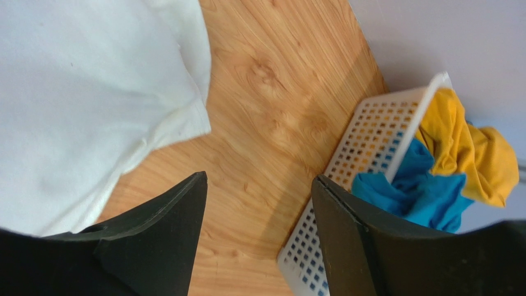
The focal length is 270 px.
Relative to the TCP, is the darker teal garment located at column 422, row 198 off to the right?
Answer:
Yep
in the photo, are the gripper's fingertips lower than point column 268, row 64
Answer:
Yep
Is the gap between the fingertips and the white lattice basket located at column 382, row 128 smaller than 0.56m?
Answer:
Yep
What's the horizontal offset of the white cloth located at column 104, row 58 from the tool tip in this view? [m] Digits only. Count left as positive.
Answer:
+0.107
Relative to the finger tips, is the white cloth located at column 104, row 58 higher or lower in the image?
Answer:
Higher
